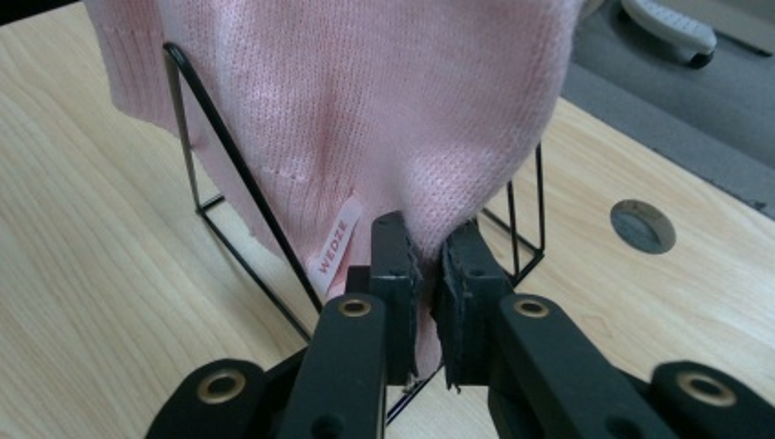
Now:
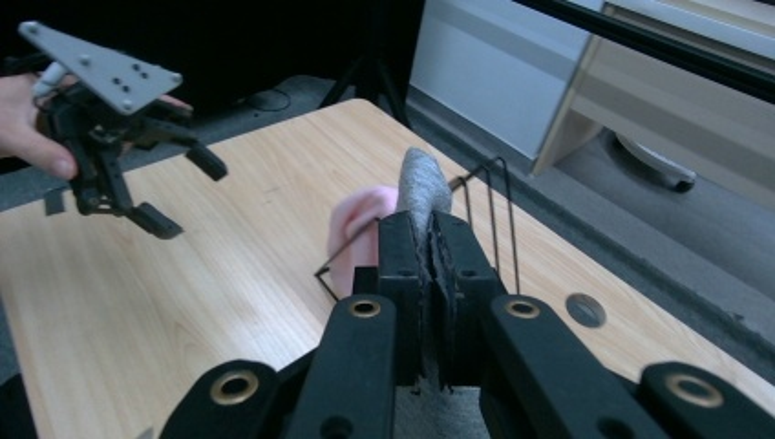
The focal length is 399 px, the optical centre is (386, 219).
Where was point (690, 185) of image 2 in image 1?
[708, 58]
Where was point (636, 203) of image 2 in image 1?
[646, 85]
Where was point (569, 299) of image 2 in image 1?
[614, 210]
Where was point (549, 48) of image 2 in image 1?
out of view
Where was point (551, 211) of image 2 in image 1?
hidden
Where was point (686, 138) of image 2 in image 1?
out of view
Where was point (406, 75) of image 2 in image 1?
out of view
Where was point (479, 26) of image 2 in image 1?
out of view
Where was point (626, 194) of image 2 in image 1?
[633, 76]
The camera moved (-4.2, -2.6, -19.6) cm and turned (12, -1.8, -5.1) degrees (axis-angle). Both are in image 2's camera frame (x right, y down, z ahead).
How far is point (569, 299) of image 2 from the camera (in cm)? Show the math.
In image 1: (614, 210)
Lens distortion: small
Corrected for the turn = (614, 210) rotated by (-12, 1.8, 5.1) degrees = (633, 317)
Shift in x = 633 - 569 = 64 px
Pixels from centre = 633 - 386 = 247 px
Depth = (focal length · move right - pixels from centre · move ahead) / shift = (399 · (-4.2) - 247 · (-19.6)) / 64 = (-1675.8 - (-4841.2)) / 64 = 3165.4 / 64 = 49.5 cm
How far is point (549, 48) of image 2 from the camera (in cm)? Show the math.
In image 1: out of view, so can't triangulate
Depth ≈ 136.3 cm
